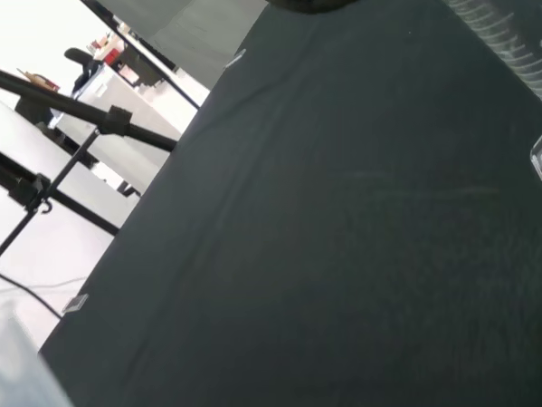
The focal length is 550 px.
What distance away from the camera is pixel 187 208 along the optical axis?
531mm

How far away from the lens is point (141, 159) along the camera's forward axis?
292.2cm

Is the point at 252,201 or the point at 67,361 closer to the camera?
the point at 252,201

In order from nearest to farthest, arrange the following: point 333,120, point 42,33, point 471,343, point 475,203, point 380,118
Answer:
1. point 471,343
2. point 475,203
3. point 380,118
4. point 333,120
5. point 42,33

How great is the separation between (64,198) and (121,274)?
0.52 meters

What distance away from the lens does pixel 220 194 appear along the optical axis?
19.35 inches

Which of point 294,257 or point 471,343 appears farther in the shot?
point 294,257

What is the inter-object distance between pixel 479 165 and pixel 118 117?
57.3 centimetres

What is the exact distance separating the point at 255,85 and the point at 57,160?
200.5 centimetres

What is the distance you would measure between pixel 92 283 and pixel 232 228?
0.802 ft

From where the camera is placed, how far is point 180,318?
384mm

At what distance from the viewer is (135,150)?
9.483 ft

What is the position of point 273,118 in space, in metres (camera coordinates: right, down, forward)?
(0.003, -0.081, 0.523)

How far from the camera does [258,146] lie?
503mm

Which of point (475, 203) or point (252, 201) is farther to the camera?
point (252, 201)

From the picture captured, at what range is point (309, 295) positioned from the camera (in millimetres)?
292

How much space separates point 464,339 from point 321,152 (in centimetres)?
21.6

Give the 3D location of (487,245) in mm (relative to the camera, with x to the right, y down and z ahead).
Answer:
(88, 17, 226)

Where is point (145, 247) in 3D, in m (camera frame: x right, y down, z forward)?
(-0.124, 0.044, 0.546)

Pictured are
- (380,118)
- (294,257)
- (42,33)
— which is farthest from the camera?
(42,33)

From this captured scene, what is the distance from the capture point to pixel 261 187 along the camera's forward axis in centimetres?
43.6

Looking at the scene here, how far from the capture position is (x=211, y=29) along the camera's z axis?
8.147 ft

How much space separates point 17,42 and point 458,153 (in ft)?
23.37
